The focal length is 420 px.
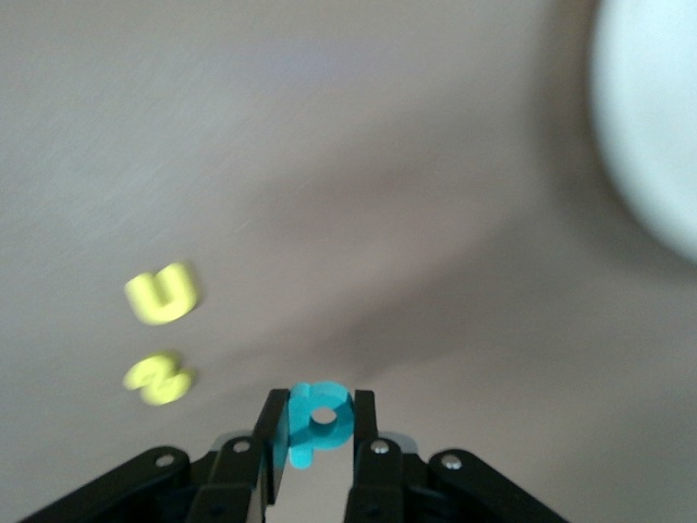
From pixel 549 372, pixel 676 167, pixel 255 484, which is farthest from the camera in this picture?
pixel 549 372

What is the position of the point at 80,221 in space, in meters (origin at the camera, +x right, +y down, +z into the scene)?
(-0.121, -0.019, 0.187)

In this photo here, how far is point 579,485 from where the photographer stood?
24.1 cm

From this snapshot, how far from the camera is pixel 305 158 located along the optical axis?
18.8 centimetres

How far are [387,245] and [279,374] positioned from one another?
3.30 inches

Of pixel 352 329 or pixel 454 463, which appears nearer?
pixel 454 463

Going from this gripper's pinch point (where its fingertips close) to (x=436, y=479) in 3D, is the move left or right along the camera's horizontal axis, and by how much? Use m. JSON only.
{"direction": "right", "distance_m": 0.032}

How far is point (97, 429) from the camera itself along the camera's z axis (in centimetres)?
21.1

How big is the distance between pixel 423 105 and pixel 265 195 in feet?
0.27

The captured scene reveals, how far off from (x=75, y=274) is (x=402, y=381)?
0.541 feet

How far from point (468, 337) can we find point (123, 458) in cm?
18.8

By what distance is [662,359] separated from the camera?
8.88 inches

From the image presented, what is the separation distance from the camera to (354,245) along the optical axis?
0.652 ft

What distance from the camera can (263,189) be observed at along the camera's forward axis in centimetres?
19.0

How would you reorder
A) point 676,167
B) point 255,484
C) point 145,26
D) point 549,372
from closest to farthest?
1. point 255,484
2. point 145,26
3. point 676,167
4. point 549,372

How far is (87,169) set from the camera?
18.2 centimetres

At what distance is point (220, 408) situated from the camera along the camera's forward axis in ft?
0.70

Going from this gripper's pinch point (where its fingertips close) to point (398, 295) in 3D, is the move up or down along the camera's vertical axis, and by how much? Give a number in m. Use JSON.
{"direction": "up", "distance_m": 0.044}

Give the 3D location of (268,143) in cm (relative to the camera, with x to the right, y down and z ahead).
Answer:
(-3.6, -5.3, 18.5)

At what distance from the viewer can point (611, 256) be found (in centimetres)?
20.9

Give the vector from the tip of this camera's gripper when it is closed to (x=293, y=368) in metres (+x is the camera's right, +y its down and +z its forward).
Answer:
(-0.018, -0.007, 0.047)

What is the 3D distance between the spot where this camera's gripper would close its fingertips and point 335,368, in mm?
49

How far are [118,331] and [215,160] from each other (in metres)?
0.09

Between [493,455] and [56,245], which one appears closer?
[56,245]

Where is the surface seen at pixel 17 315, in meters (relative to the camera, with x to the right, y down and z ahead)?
(-0.155, 0.024, 0.194)

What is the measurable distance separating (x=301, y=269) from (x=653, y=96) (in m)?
0.18
